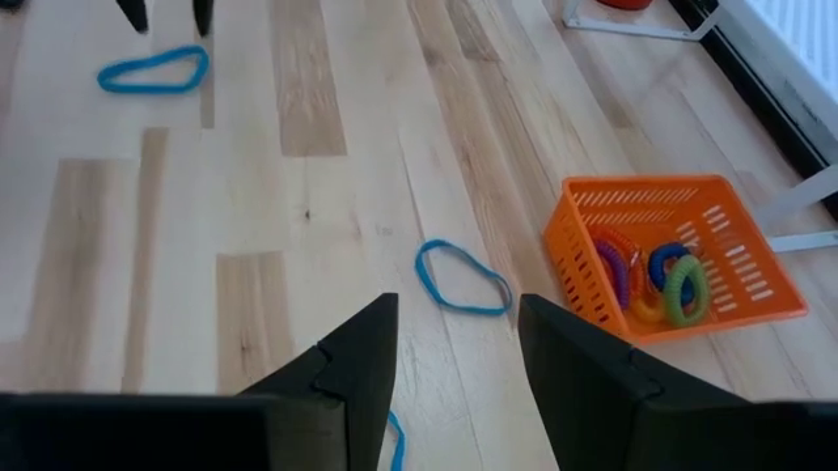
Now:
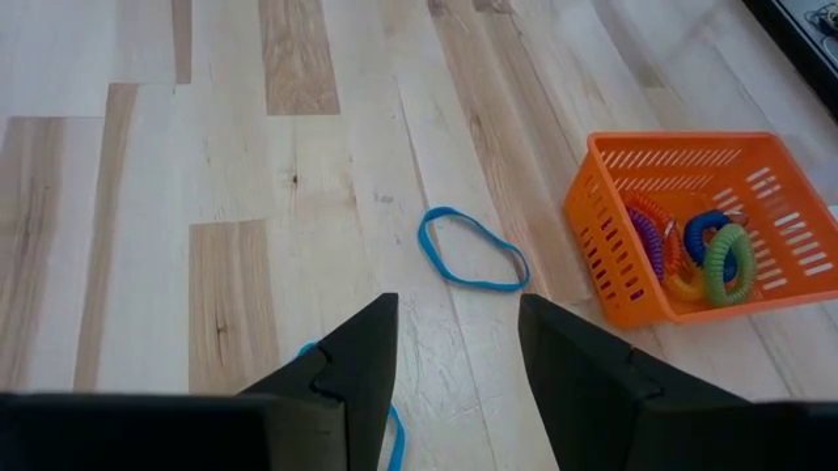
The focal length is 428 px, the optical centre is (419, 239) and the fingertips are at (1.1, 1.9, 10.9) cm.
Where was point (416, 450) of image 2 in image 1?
[415, 455]
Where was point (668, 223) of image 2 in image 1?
[634, 253]
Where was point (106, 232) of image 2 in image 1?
[145, 262]
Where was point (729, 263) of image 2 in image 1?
[687, 289]
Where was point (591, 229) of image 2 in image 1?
[566, 260]
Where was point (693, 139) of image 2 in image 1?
[653, 182]
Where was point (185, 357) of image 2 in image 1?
[214, 373]
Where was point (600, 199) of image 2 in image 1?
[574, 234]
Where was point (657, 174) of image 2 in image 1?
[625, 210]
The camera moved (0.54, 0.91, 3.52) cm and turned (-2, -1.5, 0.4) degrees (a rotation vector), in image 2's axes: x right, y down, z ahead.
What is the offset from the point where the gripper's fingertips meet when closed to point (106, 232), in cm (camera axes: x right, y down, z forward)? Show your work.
Same point in image 1: (145, 262)
Lens distortion: small
With the camera's turn undone = (145, 262) rotated by (2, 1.5, -0.4) degrees = (161, 249)
Shift in x = 161 - 106 = 55 px
Pixels from centre = 161 - 419 = -258 px
Depth = (focal length × move right - pixels from centre × move ahead) / shift = (428 × 0.54 - (-258) × 3.52) / 55 = (231.12 - (-908.16)) / 55 = 1139.28 / 55 = 20.7 cm
Right of the camera ≈ -15.3 cm
Down from the camera ≈ -0.3 cm
From the fingertips = (right, down, depth) - fingertips = (-15.3, -0.3, 20.7) - (1.1, 1.9, 10.9) = (-16.4, -2.2, 9.8) cm
Would the fingertips close on that exact spot? no
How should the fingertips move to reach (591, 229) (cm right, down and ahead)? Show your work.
Same point in image 1: (566, 260)
Lens distortion: small
With the camera's turn undone = (566, 260) rotated by (2, 1.5, -0.4) degrees = (579, 244)
Shift in y = 244 - 229 = 15 px
Pixels from centre = 244 - 239 = 5 px
Depth = (focal length × move down - pixels from centre × move ahead) / shift = (428 × 0.91 - 5 × 3.52) / 15 = (389.48 - 17.6) / 15 = 371.88 / 15 = 24.8 cm
Right of the camera = (x - centre x) × depth / focal length = (591 - 419) × 24.8 / 428 = 10.0 cm
Down from the camera = (y - centre y) × depth / focal length = (229 - 239) × 24.8 / 428 = -0.6 cm
From the fingertips = (right, down, depth) - fingertips = (10.0, -0.6, 24.8) - (1.1, 1.9, 10.9) = (8.9, -2.5, 13.9) cm
Would the fingertips close on that exact spot? no
